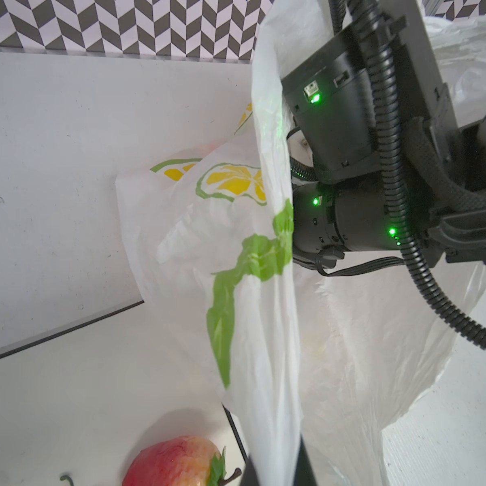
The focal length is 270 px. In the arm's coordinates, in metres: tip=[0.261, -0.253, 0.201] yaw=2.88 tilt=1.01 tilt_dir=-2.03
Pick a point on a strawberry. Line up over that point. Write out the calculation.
Strawberry: at (176, 461)
Going straight down, the gripper lands at: (207, 428)
Offset right in the image ≈ -0.025 m
Offset up in the image ≈ -0.019 m
Image right, in the arm's axes = (cos(yaw), sin(yaw)) = (cos(2.88), sin(2.88)) = (-0.966, 0.259)
Image up, in the arm's axes = (-sin(yaw), cos(yaw)) = (-0.259, -0.966)
Move = offset right × image right + offset up × image up = -0.025 × (-0.966, 0.259) + (-0.019) × (-0.259, -0.966) = (0.029, 0.012) m
New position = tip + move = (0.261, -0.253) + (0.029, 0.012) = (0.290, -0.241) m
Distance to move = √(0.029² + 0.012²) = 0.031 m
Lined up before moving (within 0.02 m)? 0.031 ≥ 0.02, so no
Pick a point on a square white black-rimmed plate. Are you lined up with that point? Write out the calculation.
Square white black-rimmed plate: at (20, 400)
Going straight down, the gripper lands at: (207, 428)
Offset right in the image ≈ -0.149 m
Offset up in the image ≈ 0.020 m
Image right, in the arm's axes = (cos(yaw), sin(yaw)) = (cos(2.88), sin(2.88)) = (-0.966, 0.259)
Image up, in the arm's axes = (-sin(yaw), cos(yaw)) = (-0.259, -0.966)
Move = offset right × image right + offset up × image up = -0.149 × (-0.966, 0.259) + 0.020 × (-0.259, -0.966) = (0.139, -0.058) m
New position = tip + move = (0.261, -0.253) + (0.139, -0.058) = (0.400, -0.311) m
Distance to move = √(0.139² + (-0.058)²) = 0.151 m
Lined up (within 0.02 m)? 0.151 ≥ 0.02, so no
